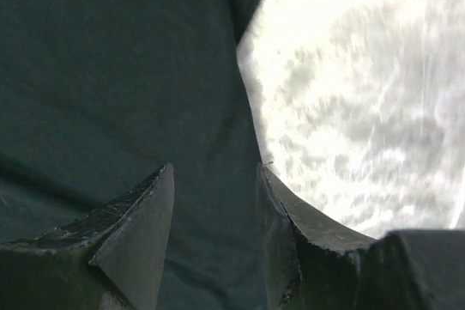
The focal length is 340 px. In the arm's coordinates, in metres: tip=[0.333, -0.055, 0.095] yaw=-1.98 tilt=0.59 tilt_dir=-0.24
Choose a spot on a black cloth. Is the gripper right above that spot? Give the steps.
Black cloth: pixel (92, 75)
Spot straight below the gripper: (233, 122)
Gap right in the picture ~ -0.096 m
Gap up in the picture ~ 0.031 m
Picture right, in the arm's axes = (cos(yaw), sin(yaw)) = (cos(-1.98), sin(-1.98)) = (-0.398, -0.917)
Picture up, in the arm's axes = (-sin(yaw), cos(yaw)) = (0.917, -0.398)
Move = gap right * picture right + gap up * picture up = -0.096 * (-0.398, -0.917) + 0.031 * (0.917, -0.398) = (0.067, 0.076) m
Target = tip + move = (0.333, -0.055) + (0.067, 0.076) = (0.400, 0.021) m
Distance to move = sqrt(0.067**2 + 0.076**2) = 0.101 m
Lined up (within 0.02 m)? 0.101 >= 0.02, so no
